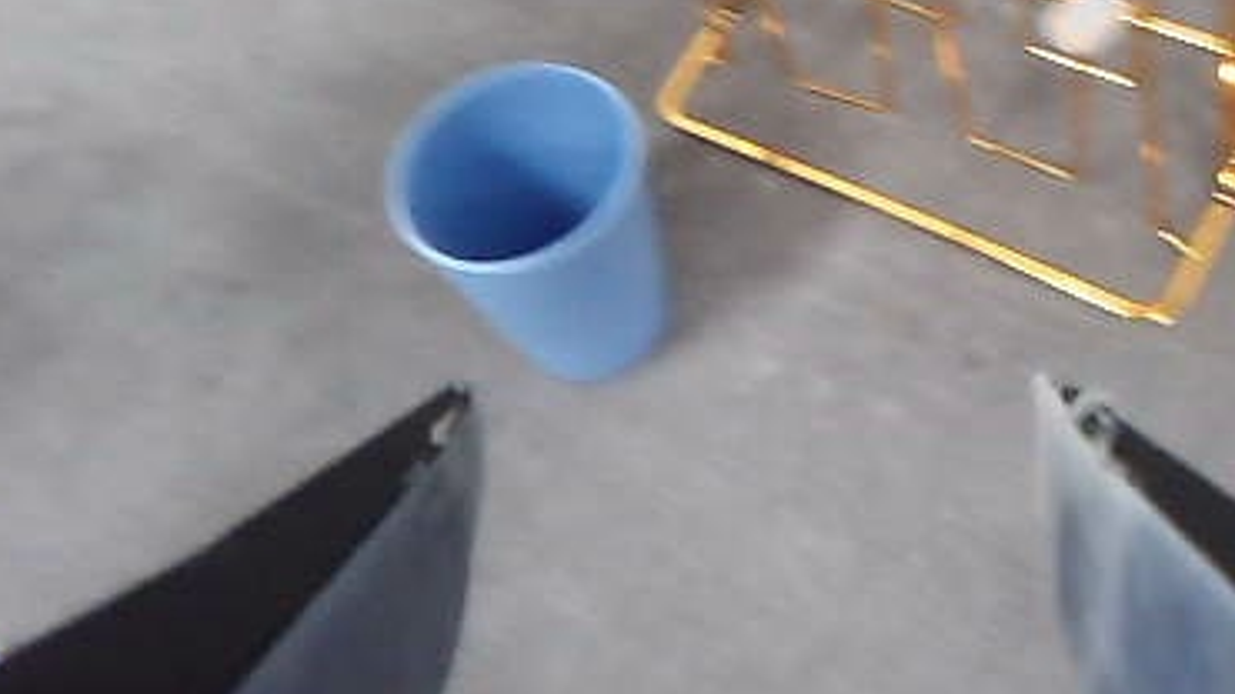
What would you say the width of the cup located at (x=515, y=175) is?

About 7.9 cm.

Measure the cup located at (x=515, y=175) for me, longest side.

About 11.4 cm.

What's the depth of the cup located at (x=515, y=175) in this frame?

About 54.6 cm.

